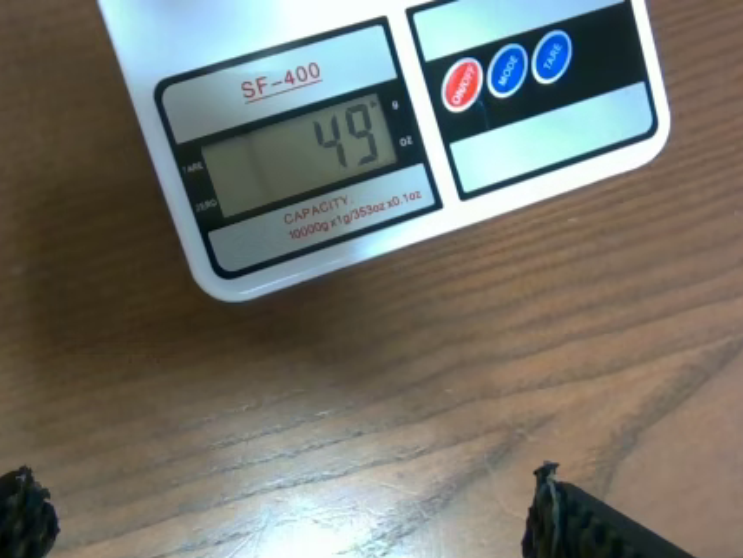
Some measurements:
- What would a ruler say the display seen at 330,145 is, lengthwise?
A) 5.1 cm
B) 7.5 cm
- A
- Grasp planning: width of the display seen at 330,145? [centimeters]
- 1.9 cm
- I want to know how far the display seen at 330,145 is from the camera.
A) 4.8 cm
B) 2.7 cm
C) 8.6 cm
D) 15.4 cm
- D
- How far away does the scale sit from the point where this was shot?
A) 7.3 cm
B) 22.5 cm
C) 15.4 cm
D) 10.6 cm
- C
